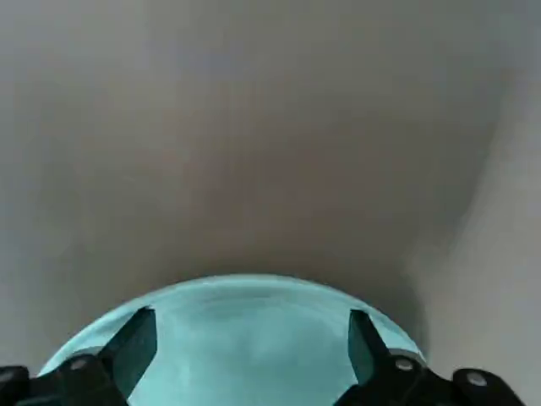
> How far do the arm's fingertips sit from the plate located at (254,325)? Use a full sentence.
The gap between the jaw tips and the plate located at (254,325) is about 0.5 centimeters.
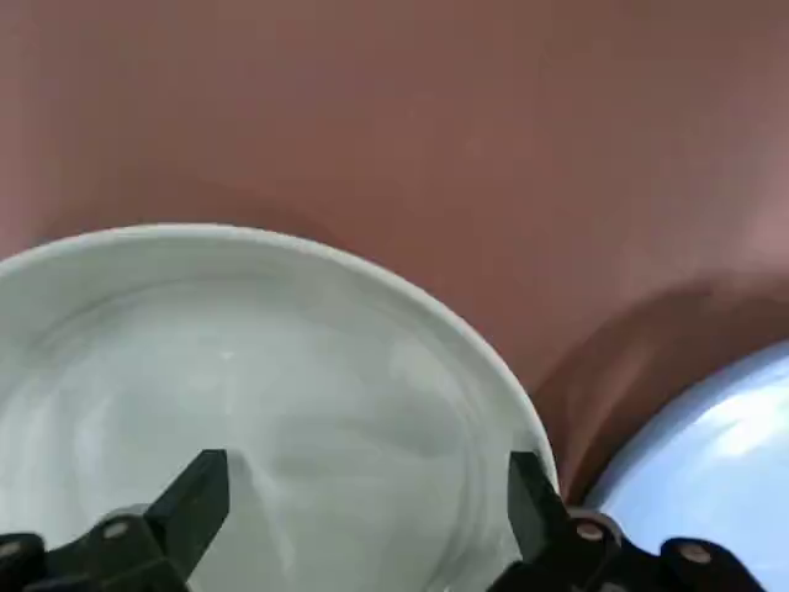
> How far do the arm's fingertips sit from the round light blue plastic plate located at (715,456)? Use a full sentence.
The gap between the jaw tips and the round light blue plastic plate located at (715,456) is about 12.0 centimeters.
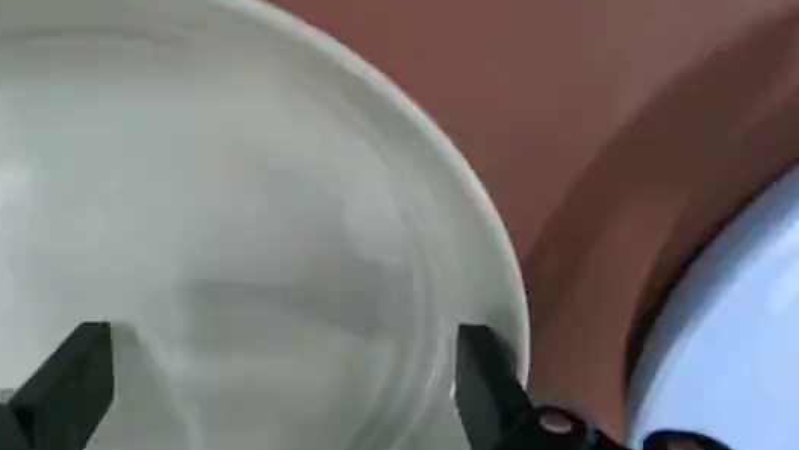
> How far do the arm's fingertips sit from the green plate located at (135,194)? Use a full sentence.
The gap between the jaw tips and the green plate located at (135,194) is about 5.5 centimeters.
